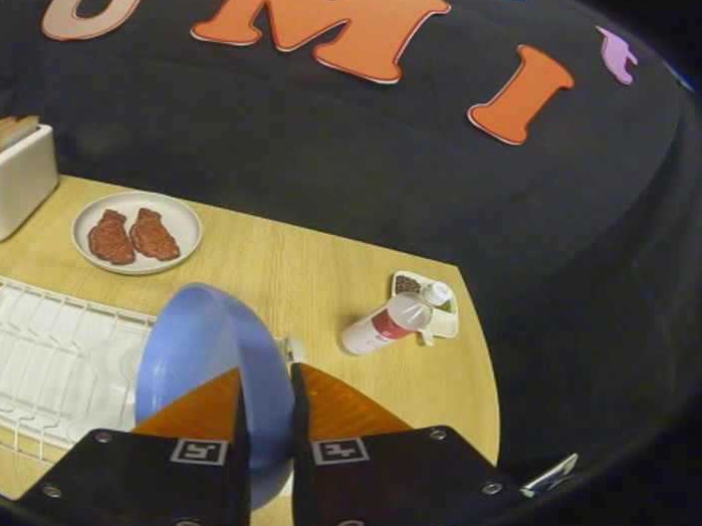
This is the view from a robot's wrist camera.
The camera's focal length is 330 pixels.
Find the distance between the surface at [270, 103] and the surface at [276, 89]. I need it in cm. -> 2.9 cm
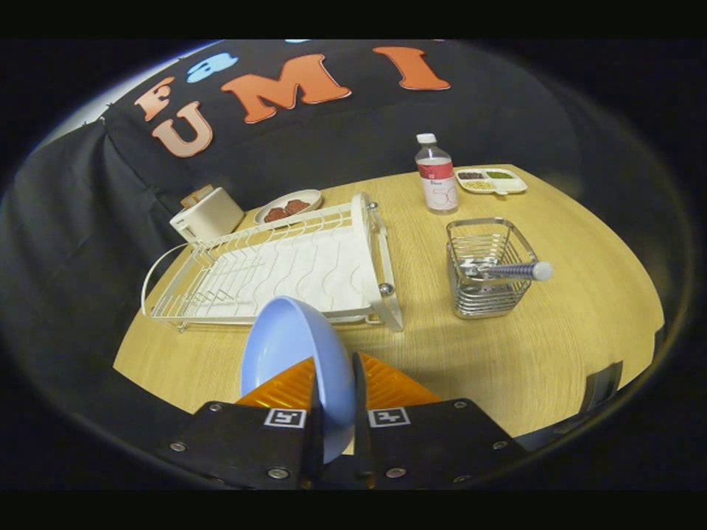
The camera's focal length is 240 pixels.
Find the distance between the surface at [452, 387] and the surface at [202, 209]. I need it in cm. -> 68.5 cm
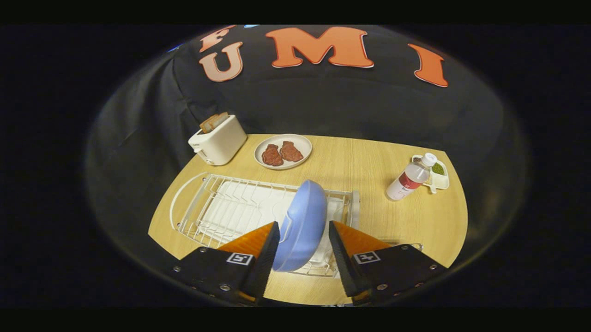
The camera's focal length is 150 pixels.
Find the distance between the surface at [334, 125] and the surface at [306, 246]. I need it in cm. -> 52.8 cm
